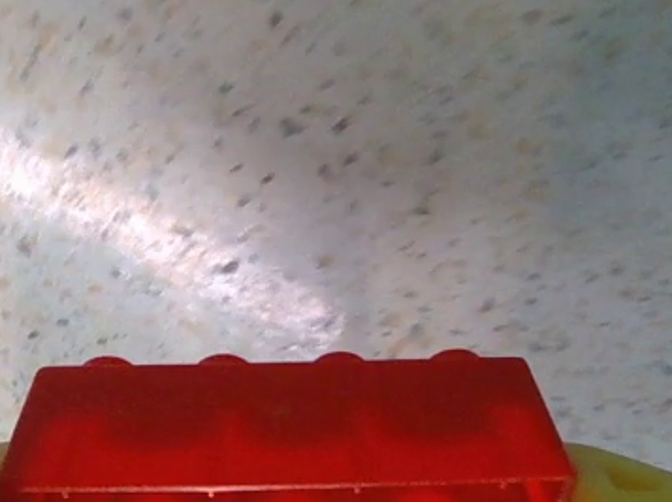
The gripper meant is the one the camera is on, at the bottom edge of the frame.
Prompt: Horizontal and vertical move so the jaws point at the red brick at (285, 452)? Answer in centimeters. Return JSON. Count right and up as positive.
Response: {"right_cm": -0.1, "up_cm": 1.1}

